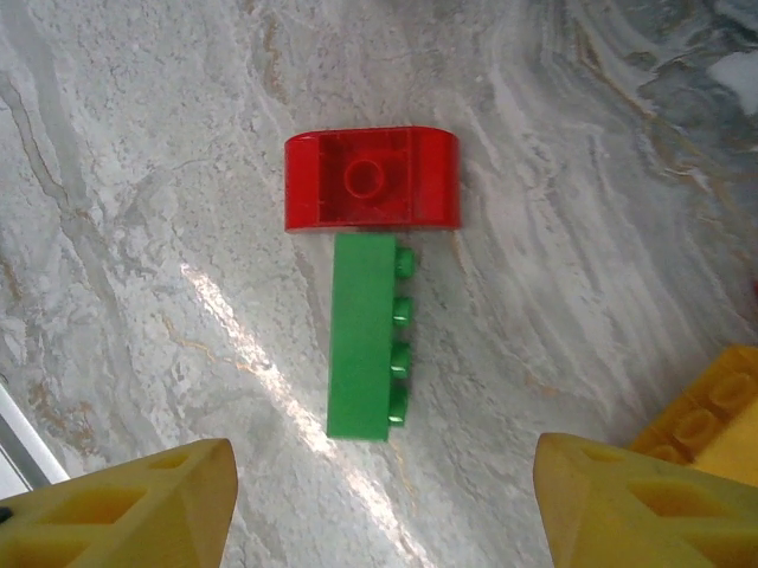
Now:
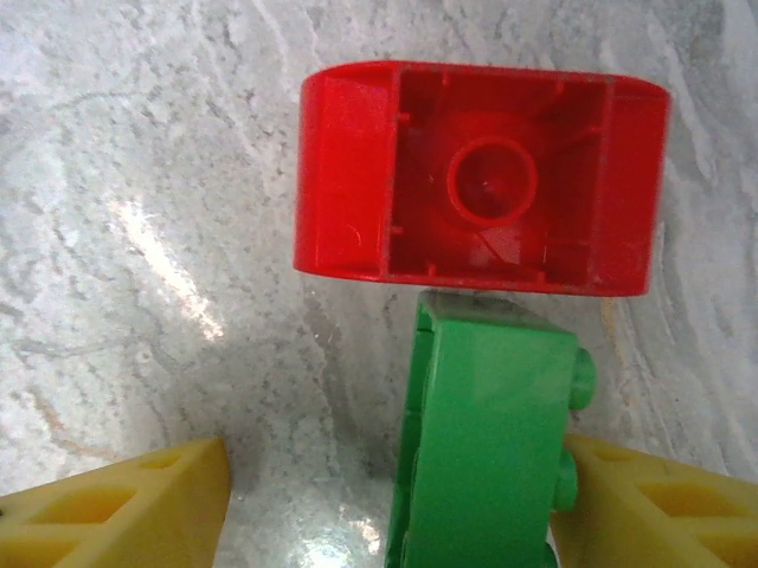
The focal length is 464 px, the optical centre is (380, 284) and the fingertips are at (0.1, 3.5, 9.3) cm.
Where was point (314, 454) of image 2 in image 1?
[303, 337]
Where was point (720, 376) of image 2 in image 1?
[522, 277]
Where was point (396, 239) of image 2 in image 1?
[322, 206]
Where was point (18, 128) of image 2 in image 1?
[156, 180]
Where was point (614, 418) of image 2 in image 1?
[465, 305]
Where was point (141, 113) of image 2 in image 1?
[212, 167]
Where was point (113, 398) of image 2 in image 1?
[199, 313]
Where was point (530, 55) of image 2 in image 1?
[398, 118]
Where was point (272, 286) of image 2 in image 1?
[278, 247]
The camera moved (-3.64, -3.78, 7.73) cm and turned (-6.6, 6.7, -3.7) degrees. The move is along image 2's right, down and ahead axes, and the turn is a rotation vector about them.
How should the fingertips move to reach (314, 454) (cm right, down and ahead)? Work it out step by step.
Same point in image 1: (303, 337)
Lens distortion: small
With the camera's turn undone = (303, 337) rotated by (6.6, -6.7, 3.7) degrees = (245, 277)
Parallax in y = 277 − 454 = -177 px
Pixels from centre = 277 − 284 = -7 px
Depth = (focal length × move down − pixels from centre × move ahead) ÷ parallax = (464 × (-3.78) − (-7) × 7.73) ÷ (-177) = (-1753.92 − (-54.11)) ÷ (-177) = -1699.81 ÷ (-177) = 9.6 cm
Right of the camera = (x − centre x) × depth ÷ focal length = (314 − 380) × 9.6 ÷ 464 = -1.4 cm
Down from the camera = (y − centre y) × depth ÷ focal length = (454 − 284) × 9.6 ÷ 464 = 3.5 cm
From the fingertips = (right, down, depth) − fingertips = (-1.4, 3.5, 9.6) − (0.1, 3.5, 9.3) = (-1.5, 0.0, 0.3) cm
Would closing now pinch that exact spot? yes
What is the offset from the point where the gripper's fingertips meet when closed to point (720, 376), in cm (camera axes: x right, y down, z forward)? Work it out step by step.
Same point in image 1: (522, 277)
Lens distortion: small
With the camera's turn undone = (522, 277) rotated by (6.6, -6.7, 3.7) degrees = (467, 231)
Parallax in x = 467 − 720 = -253 px
Pixels from centre = 467 − 380 = 87 px
Depth = (focal length × move right − pixels from centre × move ahead) ÷ parallax = (464 × (-3.64) − 87 × 7.73) ÷ (-253) = (-1688.96 − 672.51) ÷ (-253) = -2361.47 ÷ (-253) = 9.3 cm
Right of the camera = (x − centre x) × depth ÷ focal length = (720 − 380) × 9.3 ÷ 464 = 6.8 cm
Down from the camera = (y − centre y) × depth ÷ focal length = (376 − 284) × 9.3 ÷ 464 = 1.8 cm
From the fingertips = (right, down, depth) − fingertips = (6.8, 1.8, 9.3) − (0.1, 3.5, 9.3) = (6.7, -1.7, 0.0) cm
Would closing now pinch that exact spot? no
